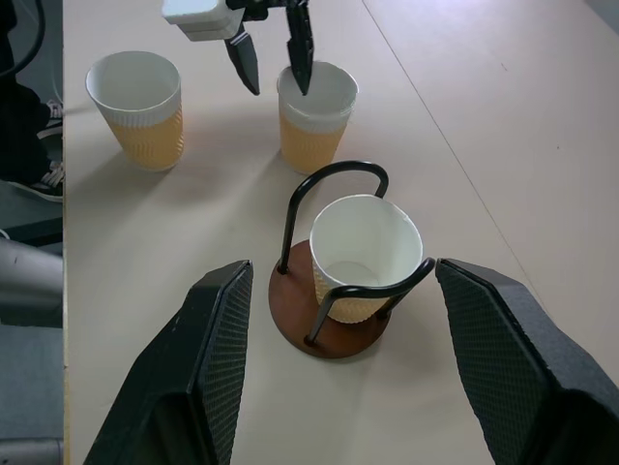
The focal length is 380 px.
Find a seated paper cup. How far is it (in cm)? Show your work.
Pixel: (133, 86)
Opposite edges: (131, 51), (137, 165)
Size in pixels = sqrt((137 - 131)^2 + (165 - 51)^2) = 114 px
Actual size ≈ 9.7 cm
Depth = focal length * actual size / size in pixels = 380 * 9.7 / 114 = 32.3 cm
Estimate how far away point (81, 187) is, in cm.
34.8
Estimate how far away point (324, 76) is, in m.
0.339
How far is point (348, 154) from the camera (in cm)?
40.7
